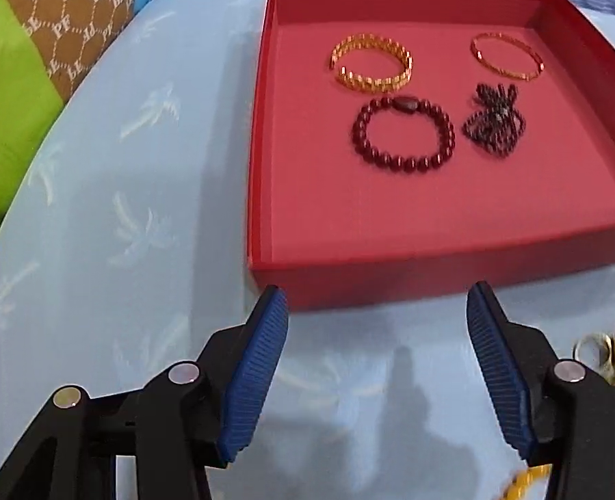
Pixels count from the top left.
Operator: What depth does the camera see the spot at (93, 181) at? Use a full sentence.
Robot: The camera is separated from the spot at (93, 181) by 9.1 inches.
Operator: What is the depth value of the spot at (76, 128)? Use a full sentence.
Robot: The distance from the camera to the spot at (76, 128) is 10.0 inches.
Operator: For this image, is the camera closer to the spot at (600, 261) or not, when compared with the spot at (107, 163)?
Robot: Yep.
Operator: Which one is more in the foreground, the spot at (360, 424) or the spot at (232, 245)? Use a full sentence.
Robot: Of the spot at (360, 424) and the spot at (232, 245), the lower depth value goes to the spot at (360, 424).
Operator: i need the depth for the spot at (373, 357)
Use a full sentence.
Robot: The camera's distance to the spot at (373, 357) comes out to 7.0 inches.
